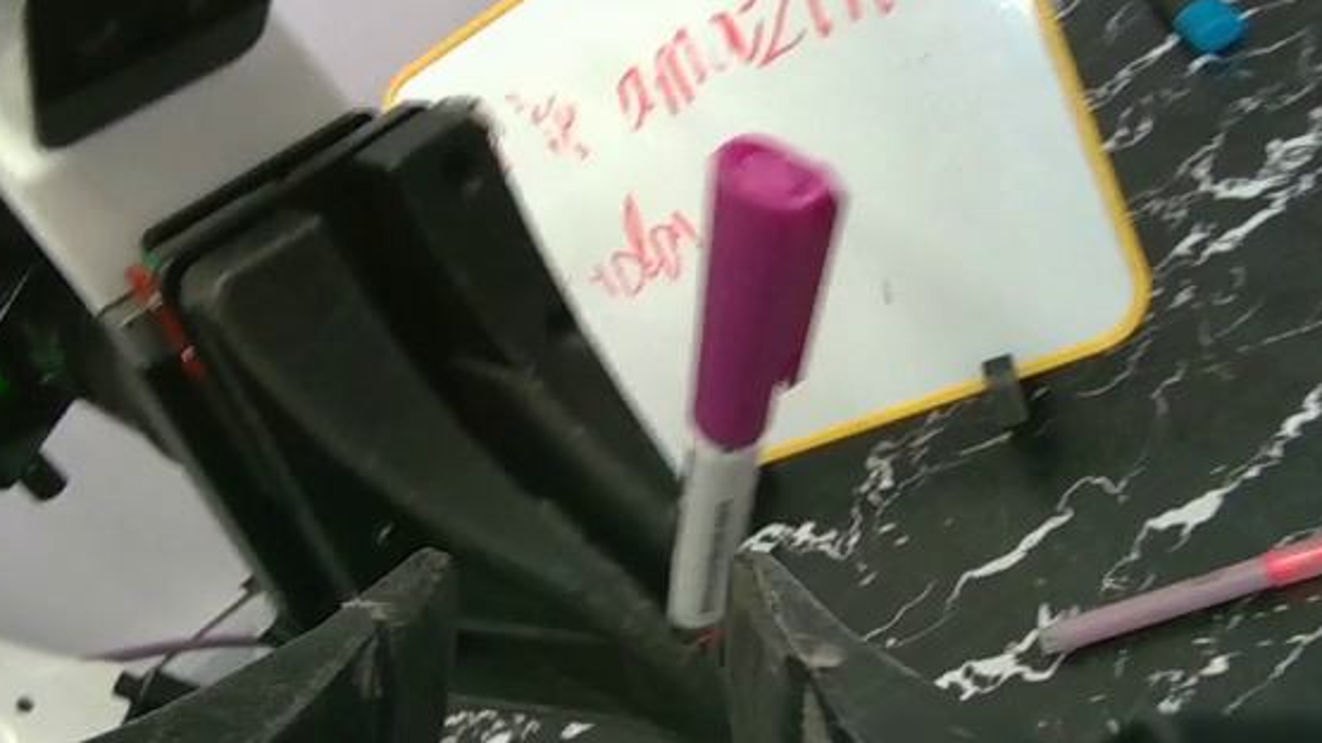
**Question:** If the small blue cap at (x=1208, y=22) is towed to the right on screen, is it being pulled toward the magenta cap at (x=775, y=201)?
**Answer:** no

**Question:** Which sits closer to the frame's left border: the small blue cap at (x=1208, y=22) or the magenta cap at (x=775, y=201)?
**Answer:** the magenta cap

